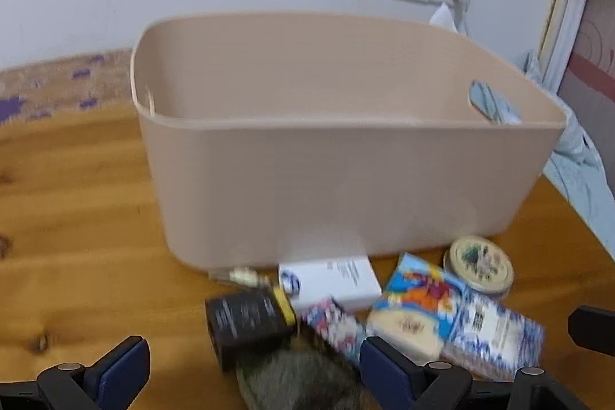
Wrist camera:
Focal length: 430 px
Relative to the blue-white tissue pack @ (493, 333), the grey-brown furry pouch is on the left in the image.
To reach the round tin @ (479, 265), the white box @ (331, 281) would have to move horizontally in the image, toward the right.
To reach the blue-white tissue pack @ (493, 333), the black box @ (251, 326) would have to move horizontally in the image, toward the right.
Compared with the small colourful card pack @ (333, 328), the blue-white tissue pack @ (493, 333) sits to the right in the photo.
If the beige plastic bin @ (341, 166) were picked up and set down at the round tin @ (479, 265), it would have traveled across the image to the right.
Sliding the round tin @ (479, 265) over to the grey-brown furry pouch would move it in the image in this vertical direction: down.
